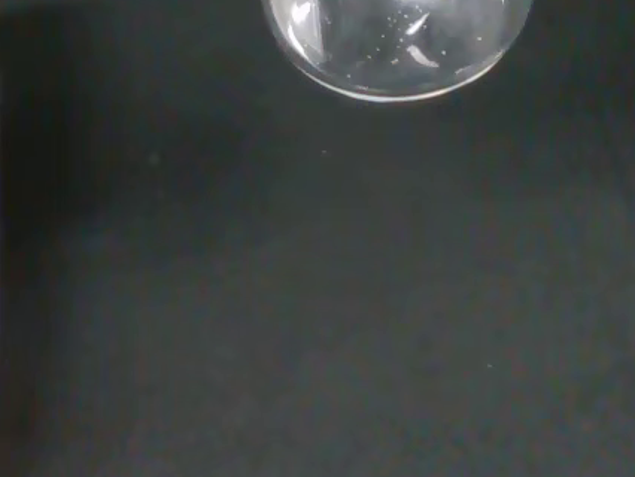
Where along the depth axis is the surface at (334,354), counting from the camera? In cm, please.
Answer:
34.0 centimeters
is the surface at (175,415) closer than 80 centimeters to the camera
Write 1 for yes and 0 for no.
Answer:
1
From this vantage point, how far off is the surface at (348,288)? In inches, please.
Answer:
13.9 inches
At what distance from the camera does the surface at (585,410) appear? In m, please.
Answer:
0.324 meters
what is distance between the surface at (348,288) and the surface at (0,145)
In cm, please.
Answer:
17.1 centimeters
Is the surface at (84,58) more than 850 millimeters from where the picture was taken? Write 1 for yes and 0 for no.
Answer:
0
